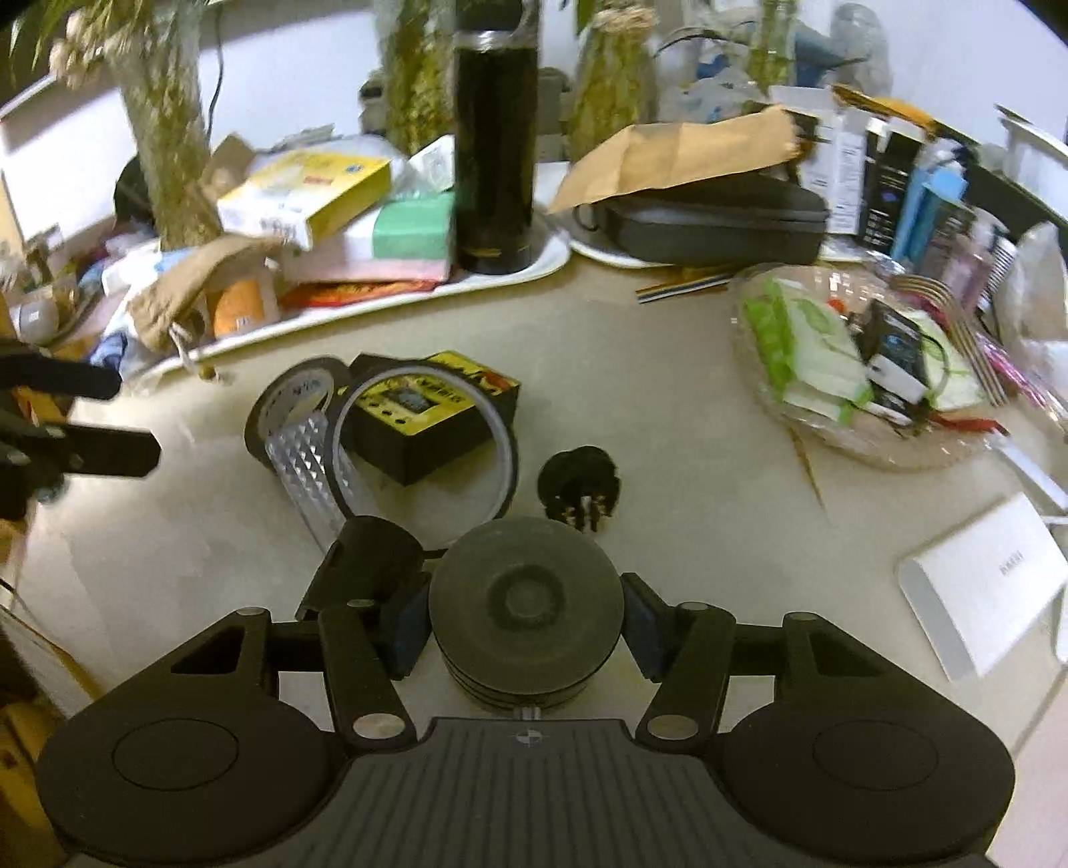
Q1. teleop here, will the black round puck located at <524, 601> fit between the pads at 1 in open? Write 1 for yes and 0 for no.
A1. 0

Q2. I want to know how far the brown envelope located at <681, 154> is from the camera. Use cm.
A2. 32.2 cm.

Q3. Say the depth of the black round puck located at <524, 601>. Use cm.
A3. 11.7 cm.

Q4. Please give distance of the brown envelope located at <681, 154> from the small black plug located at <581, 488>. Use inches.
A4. 11.3 in.

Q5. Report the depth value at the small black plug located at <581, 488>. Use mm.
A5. 221 mm.

